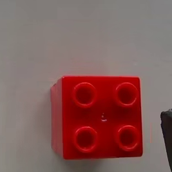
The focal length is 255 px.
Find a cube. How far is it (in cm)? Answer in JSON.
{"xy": [97, 116], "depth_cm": 10.4}
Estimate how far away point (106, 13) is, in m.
0.14
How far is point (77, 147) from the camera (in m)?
0.10
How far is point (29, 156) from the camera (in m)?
0.13
